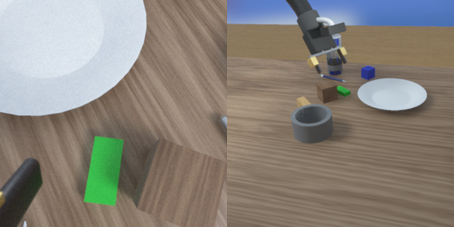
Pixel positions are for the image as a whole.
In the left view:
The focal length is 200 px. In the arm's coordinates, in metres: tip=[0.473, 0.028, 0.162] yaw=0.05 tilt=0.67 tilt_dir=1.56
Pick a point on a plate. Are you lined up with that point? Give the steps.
Plate: at (53, 52)
Going straight down, the gripper lands at: (136, 175)
Error right in the image ~ -0.080 m
Error up in the image ~ 0.113 m
Image right, in the arm's axes = (cos(yaw), sin(yaw)) = (cos(0.05), sin(0.05)) = (0.999, 0.050)
Image up, in the arm's axes = (-sin(yaw), cos(yaw)) = (-0.050, 0.999)
Move = error right * image right + error up * image up = -0.080 * (0.999, 0.050) + 0.113 * (-0.050, 0.999) = (-0.086, 0.109) m
New position = tip + move = (0.473, 0.028) + (-0.086, 0.109) = (0.387, 0.137) m
Length of the move = sqrt((-0.086)**2 + 0.109**2) = 0.139 m
Lined up (within 0.02 m)? 0.139 >= 0.02, so no
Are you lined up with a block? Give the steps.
Block: at (104, 171)
Going straight down, the gripper lands at: (136, 175)
Error right in the image ~ -0.026 m
Error up in the image ~ 0.002 m
Image right, in the arm's axes = (cos(yaw), sin(yaw)) = (cos(0.05), sin(0.05)) = (0.999, 0.050)
Image up, in the arm's axes = (-sin(yaw), cos(yaw)) = (-0.050, 0.999)
Move = error right * image right + error up * image up = -0.026 * (0.999, 0.050) + 0.002 * (-0.050, 0.999) = (-0.026, 0.001) m
New position = tip + move = (0.473, 0.028) + (-0.026, 0.001) = (0.447, 0.029) m
Length of the move = sqrt((-0.026)**2 + 0.001**2) = 0.026 m
Lined up (within 0.02 m)? 0.026 >= 0.02, so no
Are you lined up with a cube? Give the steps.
Cube: at (180, 185)
Going straight down, the gripper lands at: (136, 175)
Error right in the image ~ 0.024 m
Error up in the image ~ -0.006 m
Image right, in the arm's axes = (cos(yaw), sin(yaw)) = (cos(0.05), sin(0.05)) = (0.999, 0.050)
Image up, in the arm's axes = (-sin(yaw), cos(yaw)) = (-0.050, 0.999)
Move = error right * image right + error up * image up = 0.024 * (0.999, 0.050) + (-0.006) * (-0.050, 0.999) = (0.024, -0.005) m
New position = tip + move = (0.473, 0.028) + (0.024, -0.005) = (0.497, 0.023) m
Length of the move = sqrt(0.024**2 + (-0.005)**2) = 0.025 m
Lined up (within 0.02 m)? 0.025 >= 0.02, so no
